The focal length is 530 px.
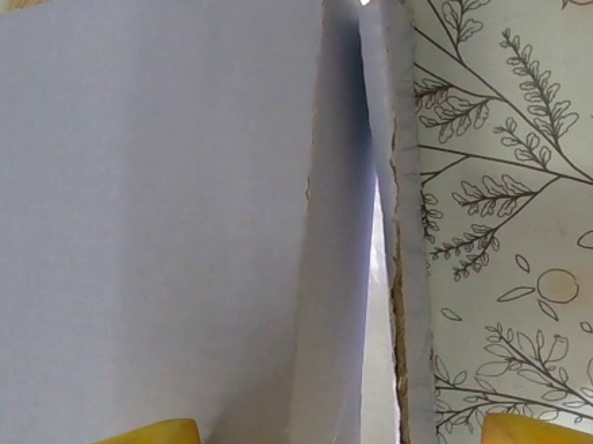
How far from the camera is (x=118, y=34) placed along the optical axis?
0.392 feet

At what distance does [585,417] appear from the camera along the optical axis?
0.406 feet

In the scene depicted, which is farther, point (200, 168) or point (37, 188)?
point (37, 188)

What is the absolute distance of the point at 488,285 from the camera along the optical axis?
0.127 m

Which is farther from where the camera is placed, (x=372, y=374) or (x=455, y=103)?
(x=372, y=374)

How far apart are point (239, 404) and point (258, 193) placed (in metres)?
0.039

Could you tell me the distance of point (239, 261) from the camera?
9.9 cm

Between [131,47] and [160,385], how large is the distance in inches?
2.80

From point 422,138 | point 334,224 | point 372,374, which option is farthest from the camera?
point 372,374

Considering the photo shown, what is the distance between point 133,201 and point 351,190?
46 millimetres

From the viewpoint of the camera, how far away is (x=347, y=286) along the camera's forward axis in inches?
4.45

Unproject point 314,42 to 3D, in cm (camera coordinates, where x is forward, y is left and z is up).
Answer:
(9.6, -0.3, 3.2)

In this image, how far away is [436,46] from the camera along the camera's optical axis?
117mm

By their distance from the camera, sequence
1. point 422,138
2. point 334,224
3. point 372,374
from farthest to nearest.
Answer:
point 372,374
point 422,138
point 334,224

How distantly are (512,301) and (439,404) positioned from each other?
0.130 ft

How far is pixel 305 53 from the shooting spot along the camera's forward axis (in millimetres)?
96

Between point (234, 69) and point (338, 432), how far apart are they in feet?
0.255

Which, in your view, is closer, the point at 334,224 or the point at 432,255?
the point at 334,224

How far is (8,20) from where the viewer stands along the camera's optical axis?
0.459ft

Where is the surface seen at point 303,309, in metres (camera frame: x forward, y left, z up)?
(0.094, -0.001, -0.016)

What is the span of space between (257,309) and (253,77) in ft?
0.142

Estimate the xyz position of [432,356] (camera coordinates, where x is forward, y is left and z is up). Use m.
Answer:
(0.141, -0.037, -0.037)

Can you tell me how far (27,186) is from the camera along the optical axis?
13.0 cm
